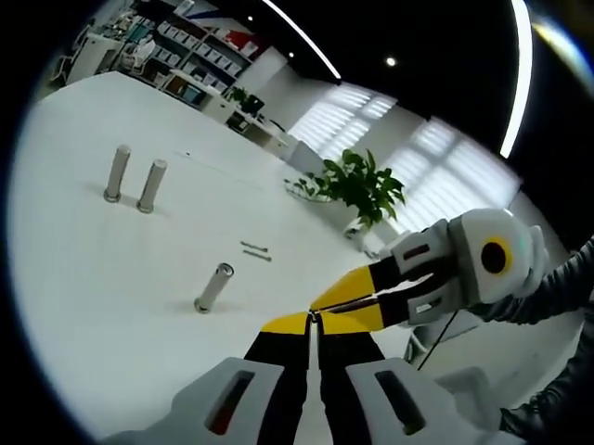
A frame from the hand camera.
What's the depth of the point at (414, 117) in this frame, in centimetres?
245.3

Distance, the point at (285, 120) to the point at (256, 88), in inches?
49.2

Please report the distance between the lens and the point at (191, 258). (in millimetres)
197

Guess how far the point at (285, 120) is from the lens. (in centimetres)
427.8

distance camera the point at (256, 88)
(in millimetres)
4013

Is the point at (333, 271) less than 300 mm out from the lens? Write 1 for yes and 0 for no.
0

